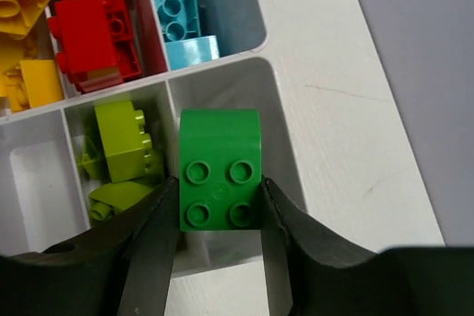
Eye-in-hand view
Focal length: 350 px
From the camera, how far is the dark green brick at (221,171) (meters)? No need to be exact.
0.14 metres.
